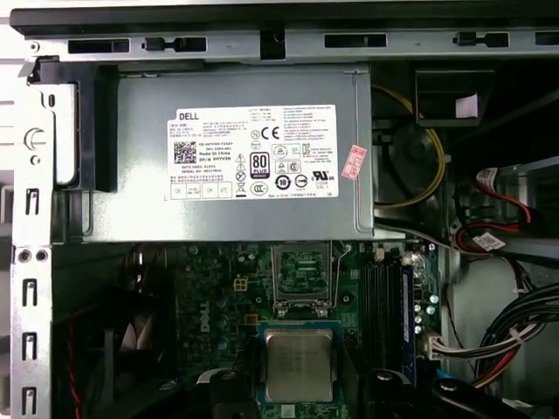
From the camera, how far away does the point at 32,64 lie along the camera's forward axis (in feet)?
0.492

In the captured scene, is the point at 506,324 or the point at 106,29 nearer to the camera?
the point at 106,29

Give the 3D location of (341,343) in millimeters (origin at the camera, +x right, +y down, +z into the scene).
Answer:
(26, 55, 145)

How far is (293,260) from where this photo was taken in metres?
0.298

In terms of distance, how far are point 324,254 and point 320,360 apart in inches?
5.94

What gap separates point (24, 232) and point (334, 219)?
13.3cm

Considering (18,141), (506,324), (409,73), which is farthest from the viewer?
(506,324)

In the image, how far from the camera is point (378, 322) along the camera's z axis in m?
0.291

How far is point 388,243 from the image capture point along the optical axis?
29.8cm

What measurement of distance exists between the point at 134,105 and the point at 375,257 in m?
0.211

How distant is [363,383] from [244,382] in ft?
0.132

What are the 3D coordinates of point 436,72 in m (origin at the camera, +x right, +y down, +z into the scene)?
(0.072, -0.065, 0.158)

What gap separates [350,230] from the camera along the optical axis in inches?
6.18

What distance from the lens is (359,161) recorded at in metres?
0.157

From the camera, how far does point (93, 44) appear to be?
15.1cm

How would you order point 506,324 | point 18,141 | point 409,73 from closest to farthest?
point 18,141, point 409,73, point 506,324

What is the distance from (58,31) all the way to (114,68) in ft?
0.088

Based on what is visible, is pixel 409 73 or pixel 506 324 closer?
pixel 409 73

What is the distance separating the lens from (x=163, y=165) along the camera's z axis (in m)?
0.158

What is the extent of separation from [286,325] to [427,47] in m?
0.137

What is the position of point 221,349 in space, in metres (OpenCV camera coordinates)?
(-0.050, 0.117, 0.296)

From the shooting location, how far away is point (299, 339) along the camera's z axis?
0.152m
